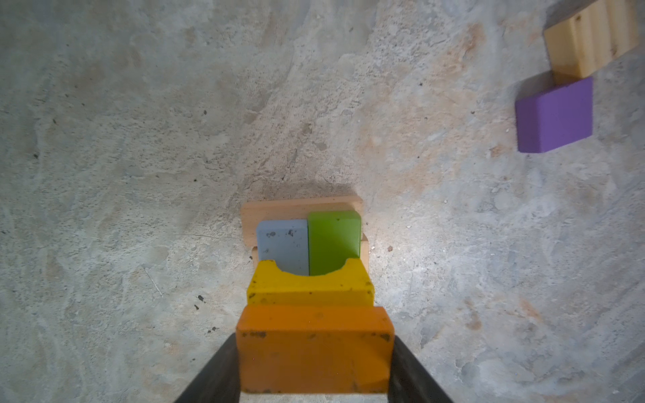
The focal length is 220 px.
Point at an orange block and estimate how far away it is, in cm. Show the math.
Pixel: (305, 349)
Edges: (237, 348), (392, 349)
Apparent span = √((392 − 237)² + (349 − 348)²) = 155 px
True span ≈ 5.6 cm
Distance = focal length × true span ÷ apparent span = 220 × 5.6 ÷ 155 = 7.9 cm
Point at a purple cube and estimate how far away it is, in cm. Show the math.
Pixel: (554, 115)
Edges: (547, 90), (565, 144)
Apparent span = √((565 − 547)² + (144 − 90)²) = 57 px
True span ≈ 3.1 cm
Distance = focal length × true span ÷ apparent span = 220 × 3.1 ÷ 57 = 12.0 cm
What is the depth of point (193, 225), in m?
0.153
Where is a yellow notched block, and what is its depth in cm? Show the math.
Pixel: (343, 287)
Edges: (251, 282), (371, 282)
Apparent span = 371 − 251 = 120 px
True span ≈ 5.6 cm
Distance = focal length × true span ÷ apparent span = 220 × 5.6 ÷ 120 = 10.3 cm
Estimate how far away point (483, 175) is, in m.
0.147
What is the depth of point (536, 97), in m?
0.124
